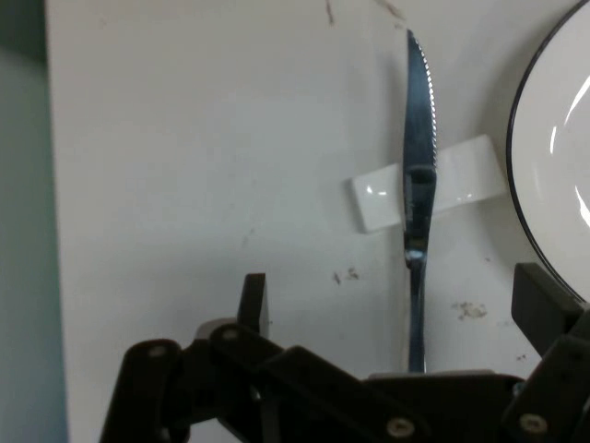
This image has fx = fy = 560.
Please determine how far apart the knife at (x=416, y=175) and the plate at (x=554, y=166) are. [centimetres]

6.5

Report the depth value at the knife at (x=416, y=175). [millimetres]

285

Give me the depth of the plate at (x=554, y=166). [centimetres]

27.1

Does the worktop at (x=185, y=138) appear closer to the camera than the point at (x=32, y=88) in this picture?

yes

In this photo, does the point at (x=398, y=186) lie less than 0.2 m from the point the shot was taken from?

no

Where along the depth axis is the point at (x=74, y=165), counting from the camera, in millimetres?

339

